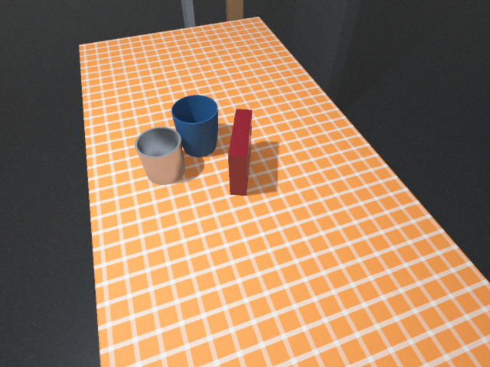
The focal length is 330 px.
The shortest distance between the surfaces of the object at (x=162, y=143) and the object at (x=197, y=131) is 0.9 cm.
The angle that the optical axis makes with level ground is 50°.
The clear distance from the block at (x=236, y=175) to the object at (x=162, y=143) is 9.4 cm.
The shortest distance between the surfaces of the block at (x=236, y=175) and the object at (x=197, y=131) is 3.6 cm.
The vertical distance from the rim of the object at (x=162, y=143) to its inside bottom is 7.2 cm.
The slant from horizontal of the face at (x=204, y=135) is 86°.
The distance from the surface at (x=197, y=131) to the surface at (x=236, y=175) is 12.1 cm.
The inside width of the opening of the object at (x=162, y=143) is 7.6 cm.
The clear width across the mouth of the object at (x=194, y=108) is 8.6 cm.
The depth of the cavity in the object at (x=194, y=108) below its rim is 9.0 cm.
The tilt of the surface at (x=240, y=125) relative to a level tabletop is 0°.
